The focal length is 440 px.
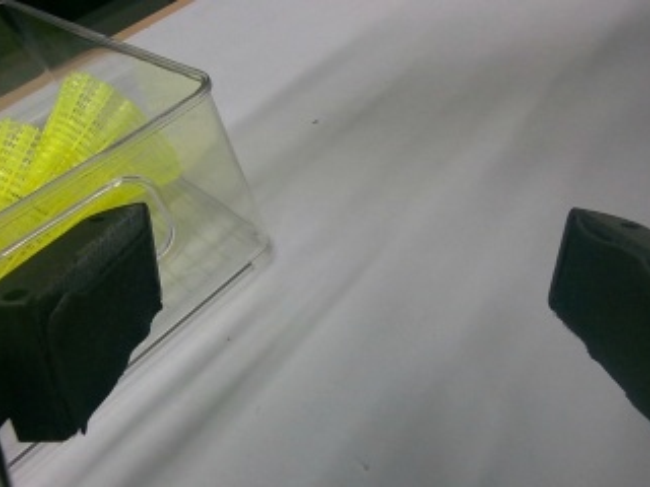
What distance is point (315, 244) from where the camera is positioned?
190 mm

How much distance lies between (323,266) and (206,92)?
81 mm

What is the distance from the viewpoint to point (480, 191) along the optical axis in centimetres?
19.2

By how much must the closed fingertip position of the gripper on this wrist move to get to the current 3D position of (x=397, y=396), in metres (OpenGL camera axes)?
(0.013, -0.046, -0.027)

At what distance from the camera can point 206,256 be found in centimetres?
17.1

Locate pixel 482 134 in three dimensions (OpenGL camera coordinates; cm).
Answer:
(7.8, 5.4, -21.7)

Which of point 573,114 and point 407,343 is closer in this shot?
point 407,343

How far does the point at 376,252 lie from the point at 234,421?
0.272 feet

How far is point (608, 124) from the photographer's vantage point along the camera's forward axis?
0.673 feet

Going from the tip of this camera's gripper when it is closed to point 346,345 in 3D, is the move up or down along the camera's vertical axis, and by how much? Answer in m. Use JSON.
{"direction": "down", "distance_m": 0.034}

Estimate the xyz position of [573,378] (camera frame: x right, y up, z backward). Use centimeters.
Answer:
(7.5, -4.1, -13.2)

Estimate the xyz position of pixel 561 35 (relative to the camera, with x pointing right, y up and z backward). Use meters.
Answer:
(0.144, 0.127, -0.267)

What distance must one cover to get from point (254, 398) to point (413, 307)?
0.064m

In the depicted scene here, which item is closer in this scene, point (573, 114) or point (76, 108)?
point (76, 108)

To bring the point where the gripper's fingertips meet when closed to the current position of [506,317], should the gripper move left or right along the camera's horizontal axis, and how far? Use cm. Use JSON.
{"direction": "right", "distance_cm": 5.2}

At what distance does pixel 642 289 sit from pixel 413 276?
9.8 centimetres

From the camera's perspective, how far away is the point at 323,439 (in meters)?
0.135

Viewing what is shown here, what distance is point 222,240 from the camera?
0.565 feet

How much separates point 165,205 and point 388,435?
0.325 ft

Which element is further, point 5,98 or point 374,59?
point 5,98

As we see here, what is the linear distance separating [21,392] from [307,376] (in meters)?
0.098

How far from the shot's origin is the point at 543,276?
0.518 ft

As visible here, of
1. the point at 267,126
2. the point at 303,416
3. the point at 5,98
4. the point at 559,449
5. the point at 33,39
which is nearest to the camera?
the point at 559,449

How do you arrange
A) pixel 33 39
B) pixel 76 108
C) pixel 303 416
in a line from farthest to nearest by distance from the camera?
1. pixel 33 39
2. pixel 76 108
3. pixel 303 416

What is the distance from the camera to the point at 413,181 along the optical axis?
205 millimetres

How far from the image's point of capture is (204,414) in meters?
0.147

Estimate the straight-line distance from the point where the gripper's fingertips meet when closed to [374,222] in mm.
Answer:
82
